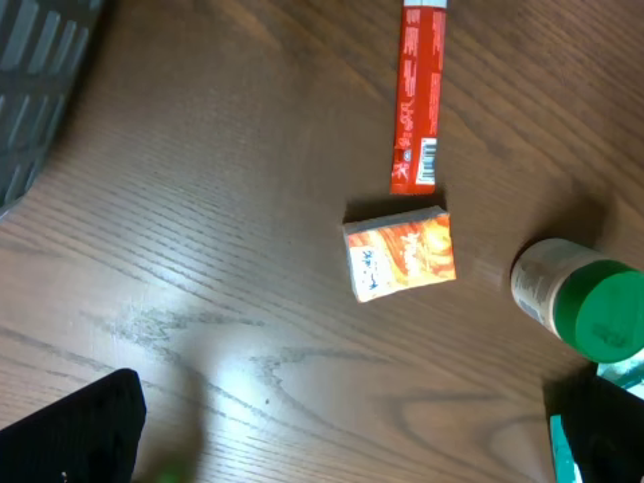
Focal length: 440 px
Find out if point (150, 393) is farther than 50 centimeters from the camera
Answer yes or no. no
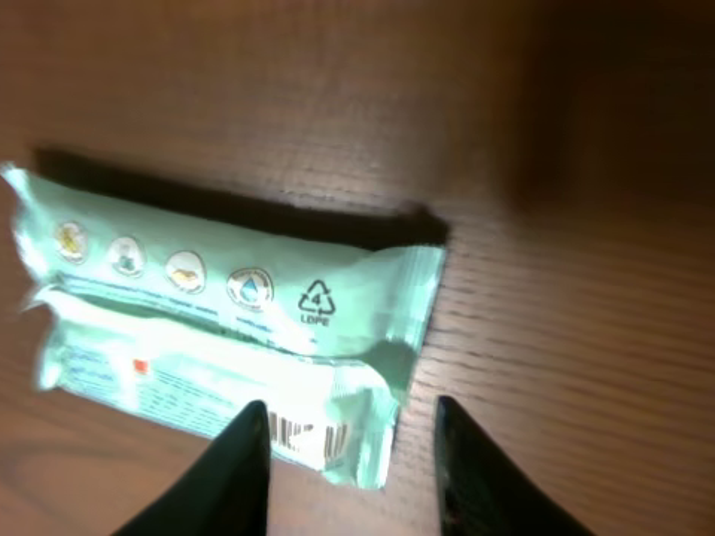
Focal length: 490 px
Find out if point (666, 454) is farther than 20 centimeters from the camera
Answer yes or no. no
